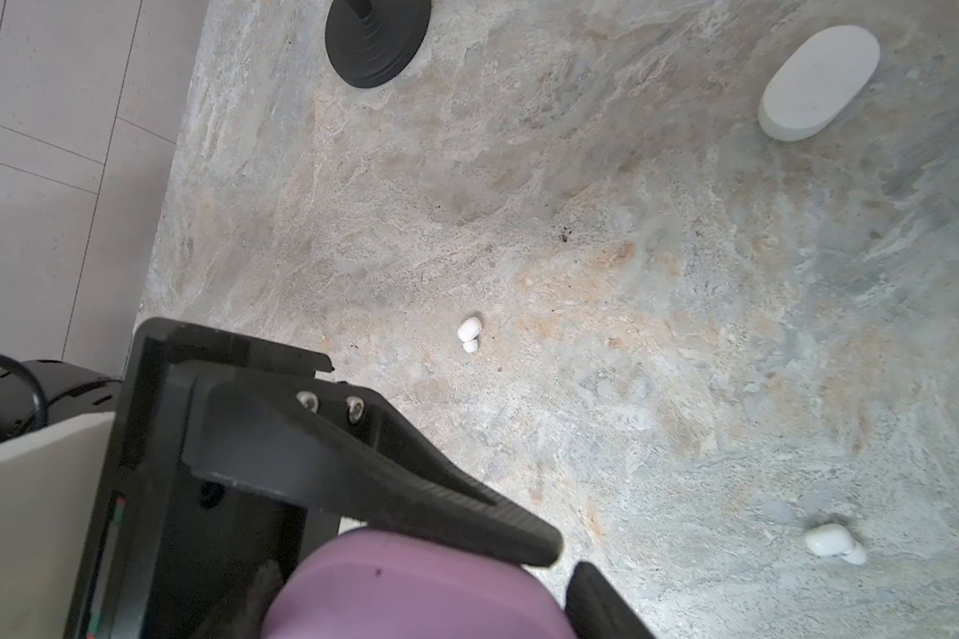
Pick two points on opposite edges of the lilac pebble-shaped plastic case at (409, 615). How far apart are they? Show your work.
True size ~ 5.4 cm
Edge pixels: (265, 615), (566, 615)
Apparent size = 566 - 265 = 301 px
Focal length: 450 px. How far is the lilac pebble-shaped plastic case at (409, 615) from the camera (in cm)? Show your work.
Distance from the camera = focal length * true size / apparent size = 450 * 5.4 / 301 = 8.1 cm
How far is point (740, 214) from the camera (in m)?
0.30
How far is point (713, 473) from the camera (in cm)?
29.7
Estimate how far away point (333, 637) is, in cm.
7.7
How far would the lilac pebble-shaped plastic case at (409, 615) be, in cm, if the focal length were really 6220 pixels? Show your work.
Distance from the camera = focal length * true size / apparent size = 6220 * 5.4 / 301 = 111.6 cm
